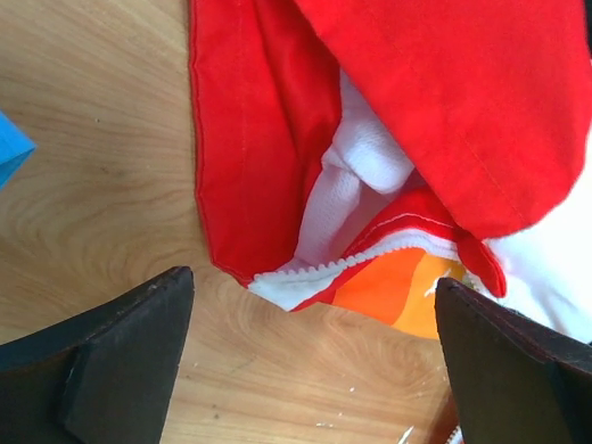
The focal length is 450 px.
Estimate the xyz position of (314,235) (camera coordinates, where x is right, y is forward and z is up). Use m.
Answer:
(0.008, 0.181, -0.005)

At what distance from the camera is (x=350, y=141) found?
0.547 ft

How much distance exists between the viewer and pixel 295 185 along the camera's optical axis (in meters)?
0.18

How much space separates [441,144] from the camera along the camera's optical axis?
0.15 m

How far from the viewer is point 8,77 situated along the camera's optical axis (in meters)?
0.12

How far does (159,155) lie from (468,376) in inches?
4.61

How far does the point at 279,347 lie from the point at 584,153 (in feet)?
0.48

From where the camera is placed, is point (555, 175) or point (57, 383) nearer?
point (57, 383)

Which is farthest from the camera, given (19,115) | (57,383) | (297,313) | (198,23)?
(297,313)

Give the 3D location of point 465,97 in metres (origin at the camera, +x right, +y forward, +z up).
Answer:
(0.056, 0.146, 0.041)

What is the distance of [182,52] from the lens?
0.15 meters

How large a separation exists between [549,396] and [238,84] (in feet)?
0.44

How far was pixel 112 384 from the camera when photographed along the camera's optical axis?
93 millimetres

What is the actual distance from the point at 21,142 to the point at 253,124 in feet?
0.29

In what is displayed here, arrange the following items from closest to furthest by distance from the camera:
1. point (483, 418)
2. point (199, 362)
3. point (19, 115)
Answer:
point (483, 418)
point (19, 115)
point (199, 362)

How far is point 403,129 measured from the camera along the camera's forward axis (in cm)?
14.9

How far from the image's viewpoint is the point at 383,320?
21.3 cm

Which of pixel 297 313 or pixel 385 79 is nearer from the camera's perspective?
pixel 385 79

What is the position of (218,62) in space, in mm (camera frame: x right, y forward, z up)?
(-27, 156, 55)

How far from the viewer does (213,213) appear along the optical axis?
0.540ft

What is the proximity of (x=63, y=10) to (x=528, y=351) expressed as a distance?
0.15m

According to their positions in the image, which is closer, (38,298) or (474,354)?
(474,354)

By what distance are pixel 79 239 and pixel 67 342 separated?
0.06 metres
